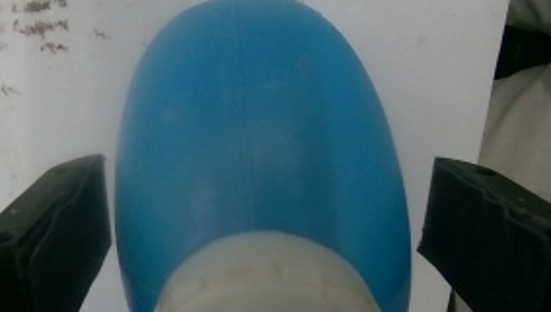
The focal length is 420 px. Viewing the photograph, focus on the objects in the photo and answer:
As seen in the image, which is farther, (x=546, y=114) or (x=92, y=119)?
(x=546, y=114)

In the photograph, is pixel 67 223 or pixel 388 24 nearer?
pixel 67 223

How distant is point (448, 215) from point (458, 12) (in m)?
0.157

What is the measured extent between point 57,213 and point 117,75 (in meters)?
0.160

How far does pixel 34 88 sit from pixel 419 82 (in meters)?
0.206

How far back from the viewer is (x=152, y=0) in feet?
0.684

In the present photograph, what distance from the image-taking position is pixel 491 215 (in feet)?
0.279

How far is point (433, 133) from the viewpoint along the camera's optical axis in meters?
0.237

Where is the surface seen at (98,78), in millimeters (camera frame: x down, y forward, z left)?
(-41, 217, 95)

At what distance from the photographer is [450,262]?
0.325 feet

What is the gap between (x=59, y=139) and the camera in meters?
0.225

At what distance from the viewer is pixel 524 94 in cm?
39.9

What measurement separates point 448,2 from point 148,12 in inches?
5.91

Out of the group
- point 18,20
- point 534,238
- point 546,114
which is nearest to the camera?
point 534,238

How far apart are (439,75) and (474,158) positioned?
0.166ft

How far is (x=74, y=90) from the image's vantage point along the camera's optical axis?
21.8cm

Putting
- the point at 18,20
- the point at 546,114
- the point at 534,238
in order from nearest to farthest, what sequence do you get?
the point at 534,238, the point at 18,20, the point at 546,114

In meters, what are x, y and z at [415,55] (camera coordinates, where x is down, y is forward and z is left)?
(-0.051, 0.225, -0.071)

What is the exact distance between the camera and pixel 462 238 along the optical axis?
9.4 centimetres

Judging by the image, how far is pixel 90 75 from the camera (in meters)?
0.216

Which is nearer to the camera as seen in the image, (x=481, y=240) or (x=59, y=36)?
(x=481, y=240)

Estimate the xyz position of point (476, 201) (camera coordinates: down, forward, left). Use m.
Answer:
(0.009, 0.090, -0.040)

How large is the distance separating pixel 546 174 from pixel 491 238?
0.337 meters
